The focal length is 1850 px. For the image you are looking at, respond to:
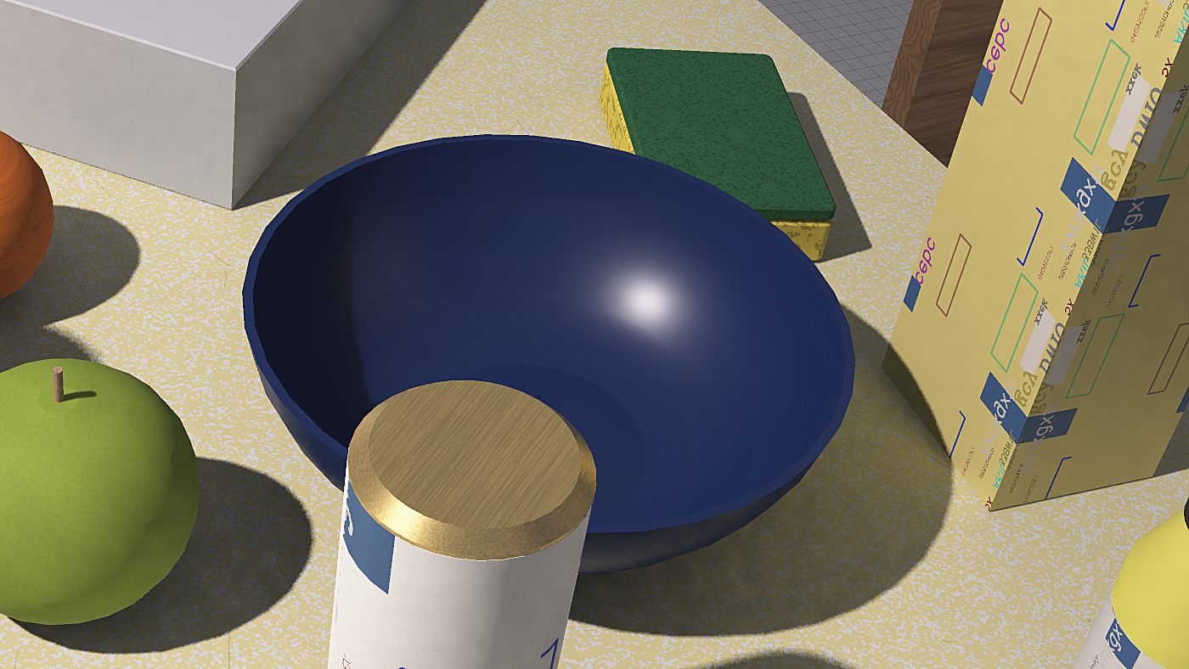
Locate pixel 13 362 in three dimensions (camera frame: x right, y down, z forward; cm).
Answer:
(-18.3, 0.9, 58.2)

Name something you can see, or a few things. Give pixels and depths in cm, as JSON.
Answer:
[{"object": "sponge", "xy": [721, 132], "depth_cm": 70.0}]

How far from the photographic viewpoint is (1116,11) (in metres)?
0.508

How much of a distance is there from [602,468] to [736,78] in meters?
0.215

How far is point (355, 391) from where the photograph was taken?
580mm

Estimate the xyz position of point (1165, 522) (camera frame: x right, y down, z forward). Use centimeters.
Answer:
(14.5, 4.8, 47.0)

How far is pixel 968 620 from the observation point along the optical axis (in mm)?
560

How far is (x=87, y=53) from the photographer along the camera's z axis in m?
0.636

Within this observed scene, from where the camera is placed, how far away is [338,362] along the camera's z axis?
22.87 inches

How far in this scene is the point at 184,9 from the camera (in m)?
0.645

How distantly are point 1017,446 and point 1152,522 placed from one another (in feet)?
0.207

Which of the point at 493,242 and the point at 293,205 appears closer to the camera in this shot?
the point at 293,205

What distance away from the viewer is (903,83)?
74.78 inches

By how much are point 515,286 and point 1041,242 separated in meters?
0.177

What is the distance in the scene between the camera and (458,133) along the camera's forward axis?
0.718 meters

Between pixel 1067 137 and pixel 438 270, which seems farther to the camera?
pixel 438 270

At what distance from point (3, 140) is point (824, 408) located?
10.61 inches
